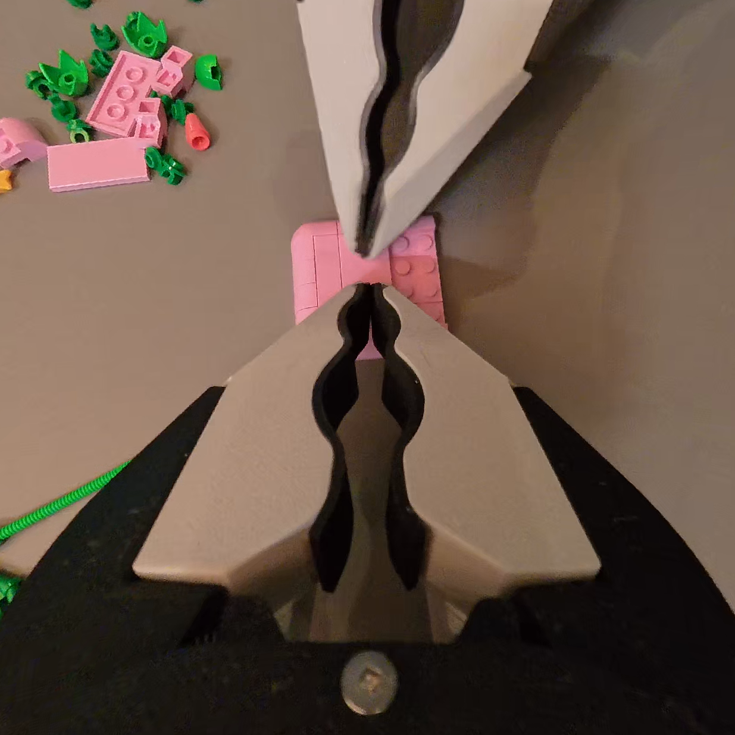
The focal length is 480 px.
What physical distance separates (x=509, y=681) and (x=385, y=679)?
0.01m

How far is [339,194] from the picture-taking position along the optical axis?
0.14m

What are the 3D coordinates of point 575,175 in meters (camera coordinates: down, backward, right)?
(-0.070, -0.172, 0.076)

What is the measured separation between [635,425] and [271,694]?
0.14m

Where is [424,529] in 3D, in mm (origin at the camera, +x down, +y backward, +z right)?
(24, -71, 8)

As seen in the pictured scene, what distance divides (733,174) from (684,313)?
6.1cm

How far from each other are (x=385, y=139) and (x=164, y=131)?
0.254 ft

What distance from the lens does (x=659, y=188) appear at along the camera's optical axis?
0.17 m

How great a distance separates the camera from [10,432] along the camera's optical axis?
14.9cm

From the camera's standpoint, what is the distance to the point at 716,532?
150 millimetres

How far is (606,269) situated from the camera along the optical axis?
6.53 inches

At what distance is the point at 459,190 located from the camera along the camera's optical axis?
170 mm

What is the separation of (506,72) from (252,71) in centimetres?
10.6

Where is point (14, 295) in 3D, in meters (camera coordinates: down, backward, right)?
(-0.024, -0.157, -0.114)

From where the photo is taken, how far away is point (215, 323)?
0.517 ft

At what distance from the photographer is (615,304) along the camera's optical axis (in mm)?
164

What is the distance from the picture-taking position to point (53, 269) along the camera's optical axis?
159 millimetres
